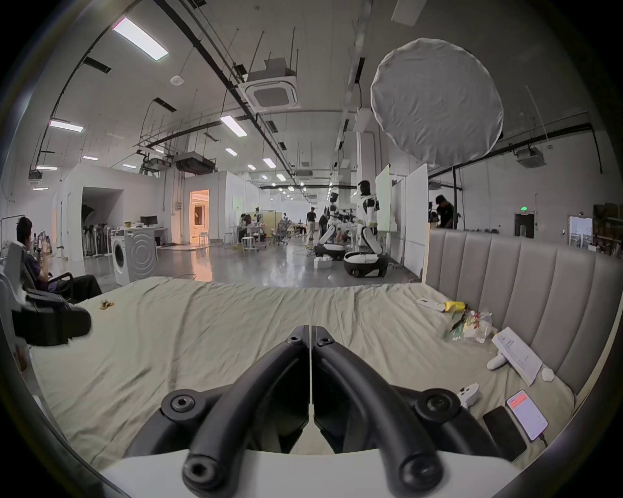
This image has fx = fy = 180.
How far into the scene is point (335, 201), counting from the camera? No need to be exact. approximately 4.1 meters
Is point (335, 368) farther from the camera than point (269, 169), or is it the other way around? point (269, 169)
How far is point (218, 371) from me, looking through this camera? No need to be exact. approximately 0.4 meters
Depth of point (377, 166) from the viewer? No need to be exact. approximately 5.6 meters
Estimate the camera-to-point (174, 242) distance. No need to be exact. approximately 6.0 meters
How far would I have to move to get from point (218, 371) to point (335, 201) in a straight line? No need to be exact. approximately 4.1 meters
